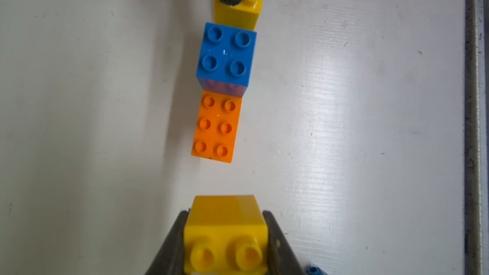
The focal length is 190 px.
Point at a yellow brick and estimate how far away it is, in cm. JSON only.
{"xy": [225, 228], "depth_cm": 7.5}
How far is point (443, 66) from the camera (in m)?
0.210
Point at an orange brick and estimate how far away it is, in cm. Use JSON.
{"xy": [220, 107], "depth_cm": 14.9}
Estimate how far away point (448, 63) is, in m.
0.210
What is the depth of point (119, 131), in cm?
20.4
